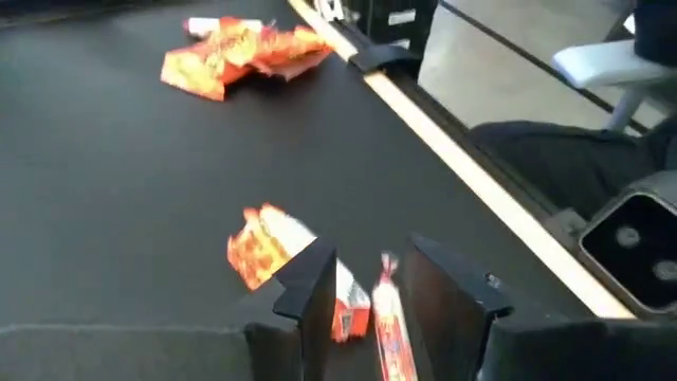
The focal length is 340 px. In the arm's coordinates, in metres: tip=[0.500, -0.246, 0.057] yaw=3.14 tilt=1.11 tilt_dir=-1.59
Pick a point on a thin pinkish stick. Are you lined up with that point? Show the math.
Thin pinkish stick: at (391, 316)
Where the gripper would land if lowered straight down: (363, 308)
Error right in the image ≈ 0.012 m
Error up in the image ≈ -0.001 m
Image right, in the arm's axes = (cos(yaw), sin(yaw)) = (cos(3.14), sin(3.14)) = (-1.000, 0.002)
Image up, in the arm's axes = (-sin(yaw), cos(yaw)) = (-0.002, -1.000)
Move = error right × image right + error up × image up = 0.012 × (-1.000, 0.002) + (-0.001) × (-0.002, -1.000) = (-0.012, 0.001) m
New position = tip + move = (0.500, -0.246) + (-0.012, 0.001) = (0.488, -0.245) m
Distance to move = √((-0.012)² + 0.001²) = 0.012 m
Lined up (within 0.02 m)? 0.012 < 0.02, so yes
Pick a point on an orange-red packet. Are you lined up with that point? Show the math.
Orange-red packet: at (262, 246)
Where the gripper would land if lowered straight down: (363, 308)
Error right in the image ≈ -0.044 m
Error up in the image ≈ 0.028 m
Image right, in the arm's axes = (cos(yaw), sin(yaw)) = (cos(3.14), sin(3.14)) = (-1.000, 0.002)
Image up, in the arm's axes = (-sin(yaw), cos(yaw)) = (-0.002, -1.000)
Move = error right × image right + error up × image up = -0.044 × (-1.000, 0.002) + 0.028 × (-0.002, -1.000) = (0.044, -0.028) m
New position = tip + move = (0.500, -0.246) + (0.044, -0.028) = (0.544, -0.274) m
Distance to move = √(0.044² + (-0.028)²) = 0.052 m
Lined up (within 0.02 m)? 0.052 ≥ 0.02, so no
